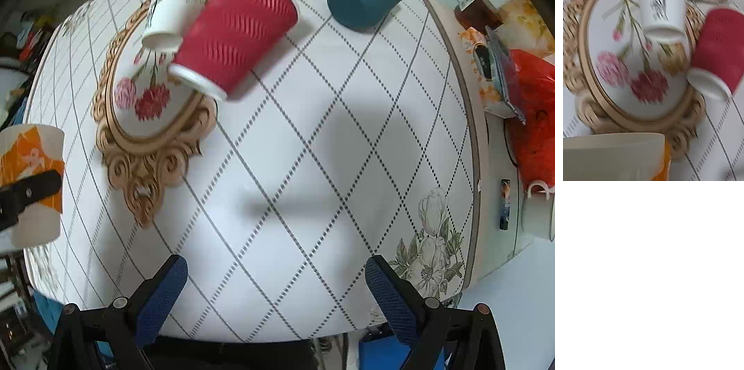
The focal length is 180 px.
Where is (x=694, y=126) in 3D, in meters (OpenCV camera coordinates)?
(0.058, 0.046, 0.239)

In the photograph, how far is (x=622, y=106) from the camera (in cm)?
21.6

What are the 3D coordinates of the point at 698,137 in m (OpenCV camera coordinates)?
(0.065, 0.060, 0.237)

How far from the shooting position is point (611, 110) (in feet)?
0.695

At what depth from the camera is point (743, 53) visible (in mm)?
203

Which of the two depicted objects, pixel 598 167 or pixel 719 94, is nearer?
pixel 598 167

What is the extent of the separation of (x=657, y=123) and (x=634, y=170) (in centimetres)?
15.6

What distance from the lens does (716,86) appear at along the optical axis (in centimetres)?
21.0

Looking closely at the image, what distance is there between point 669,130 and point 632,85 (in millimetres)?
74

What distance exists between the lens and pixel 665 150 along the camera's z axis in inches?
3.56

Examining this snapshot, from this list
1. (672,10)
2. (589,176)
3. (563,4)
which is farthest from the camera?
(563,4)

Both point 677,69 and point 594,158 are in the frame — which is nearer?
point 594,158

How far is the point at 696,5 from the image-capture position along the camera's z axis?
289 mm

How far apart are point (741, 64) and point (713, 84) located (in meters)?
0.047

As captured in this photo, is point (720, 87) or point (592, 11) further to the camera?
point (592, 11)

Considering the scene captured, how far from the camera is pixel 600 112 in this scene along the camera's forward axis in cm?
20.8

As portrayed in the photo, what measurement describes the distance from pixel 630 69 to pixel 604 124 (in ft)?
0.254

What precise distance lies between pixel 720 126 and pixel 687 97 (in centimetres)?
6.9

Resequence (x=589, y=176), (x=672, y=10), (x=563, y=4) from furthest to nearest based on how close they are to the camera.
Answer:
(x=563, y=4), (x=672, y=10), (x=589, y=176)

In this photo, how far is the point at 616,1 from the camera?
9.84 inches

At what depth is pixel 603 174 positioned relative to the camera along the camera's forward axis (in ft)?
0.207

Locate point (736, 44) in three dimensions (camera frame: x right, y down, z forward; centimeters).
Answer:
(10.8, -6.4, 20.8)

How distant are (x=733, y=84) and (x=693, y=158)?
4.39 inches
